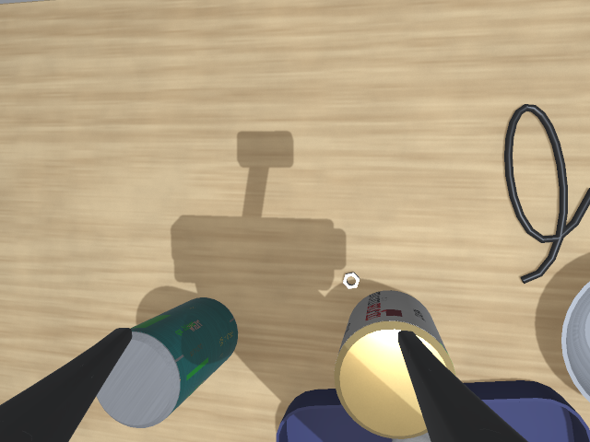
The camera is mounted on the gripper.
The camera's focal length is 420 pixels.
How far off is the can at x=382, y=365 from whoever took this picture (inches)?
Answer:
roughly 10.1 inches
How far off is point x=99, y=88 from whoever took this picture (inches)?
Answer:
roughly 16.4 inches
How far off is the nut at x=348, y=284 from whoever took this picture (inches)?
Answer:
roughly 14.3 inches
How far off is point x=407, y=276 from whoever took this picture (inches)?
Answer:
roughly 14.2 inches
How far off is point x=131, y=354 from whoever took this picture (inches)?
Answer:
roughly 11.0 inches
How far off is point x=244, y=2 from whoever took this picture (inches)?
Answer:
roughly 15.1 inches
